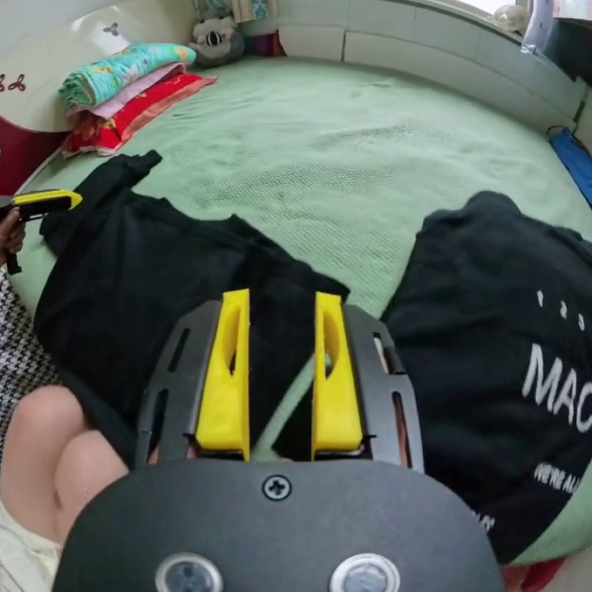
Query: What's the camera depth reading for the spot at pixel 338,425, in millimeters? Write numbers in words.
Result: sixty-three millimetres
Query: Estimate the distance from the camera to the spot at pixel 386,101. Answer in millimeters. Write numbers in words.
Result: five hundred ninety-two millimetres
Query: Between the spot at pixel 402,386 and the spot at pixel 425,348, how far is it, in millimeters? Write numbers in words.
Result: one hundred three millimetres
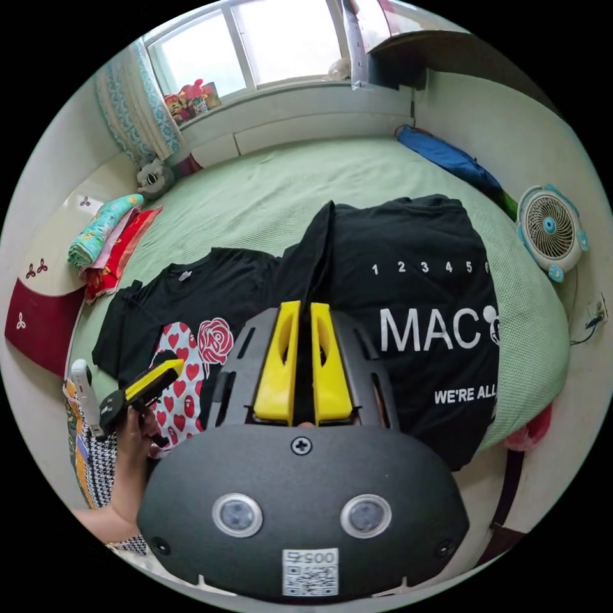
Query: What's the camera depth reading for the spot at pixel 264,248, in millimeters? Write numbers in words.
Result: three hundred eighty-six millimetres
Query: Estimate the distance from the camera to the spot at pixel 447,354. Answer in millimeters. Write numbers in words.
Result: one hundred twenty-six millimetres
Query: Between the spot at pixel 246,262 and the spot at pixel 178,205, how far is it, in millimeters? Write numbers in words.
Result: seven hundred sixty-nine millimetres
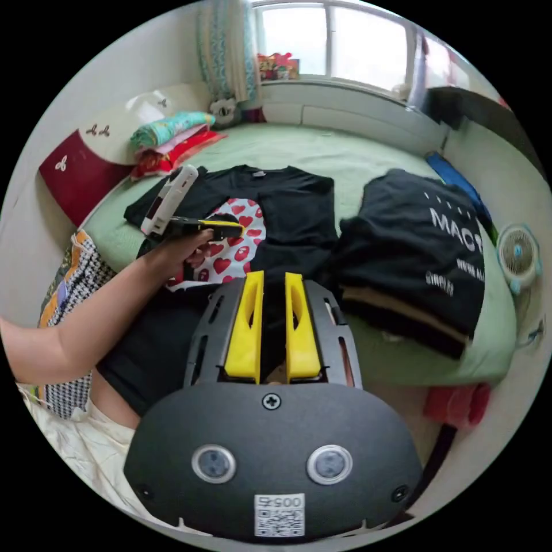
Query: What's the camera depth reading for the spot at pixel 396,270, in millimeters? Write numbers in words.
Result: one hundred fifty-seven millimetres
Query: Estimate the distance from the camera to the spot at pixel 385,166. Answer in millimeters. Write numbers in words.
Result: five hundred eighteen millimetres
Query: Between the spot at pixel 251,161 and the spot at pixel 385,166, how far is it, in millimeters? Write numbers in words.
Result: five hundred ninety millimetres
